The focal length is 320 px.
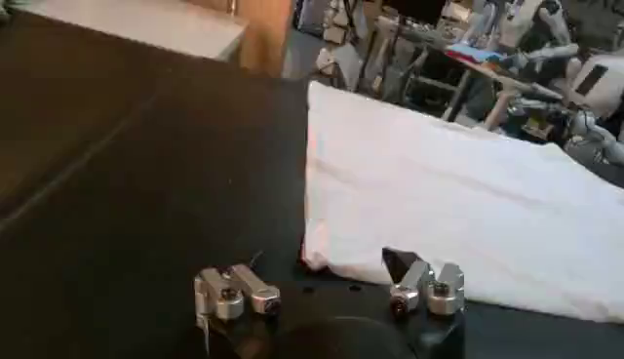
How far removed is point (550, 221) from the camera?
1.306ft

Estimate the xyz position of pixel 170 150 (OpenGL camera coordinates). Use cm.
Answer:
(-14.4, 3.0, -33.1)

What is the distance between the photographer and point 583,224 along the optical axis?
40.9 cm

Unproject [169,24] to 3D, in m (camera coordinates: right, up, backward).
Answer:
(-0.335, 0.369, -0.762)

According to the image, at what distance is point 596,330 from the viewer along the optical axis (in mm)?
274

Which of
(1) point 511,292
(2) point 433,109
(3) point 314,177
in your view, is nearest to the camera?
(1) point 511,292

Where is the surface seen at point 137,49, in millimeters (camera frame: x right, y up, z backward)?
(-298, 226, -555)

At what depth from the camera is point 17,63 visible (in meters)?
0.40

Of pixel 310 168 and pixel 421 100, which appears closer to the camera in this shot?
pixel 310 168

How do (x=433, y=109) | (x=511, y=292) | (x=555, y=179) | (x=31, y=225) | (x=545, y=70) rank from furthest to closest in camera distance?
(x=433, y=109) > (x=545, y=70) > (x=555, y=179) > (x=511, y=292) > (x=31, y=225)

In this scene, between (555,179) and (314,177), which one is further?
(555,179)

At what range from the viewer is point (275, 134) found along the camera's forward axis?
1.395 feet

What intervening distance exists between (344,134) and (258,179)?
0.19 metres

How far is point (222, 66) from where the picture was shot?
1.936 feet

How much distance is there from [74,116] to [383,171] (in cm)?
35.5

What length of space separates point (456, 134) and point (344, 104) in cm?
21.4

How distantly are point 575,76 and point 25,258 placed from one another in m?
2.72

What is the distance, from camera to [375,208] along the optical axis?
13.42 inches

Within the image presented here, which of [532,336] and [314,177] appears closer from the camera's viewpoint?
[532,336]

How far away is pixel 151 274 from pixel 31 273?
65 mm

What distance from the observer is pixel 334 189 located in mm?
352

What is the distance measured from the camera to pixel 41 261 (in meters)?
0.20

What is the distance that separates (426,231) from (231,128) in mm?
259
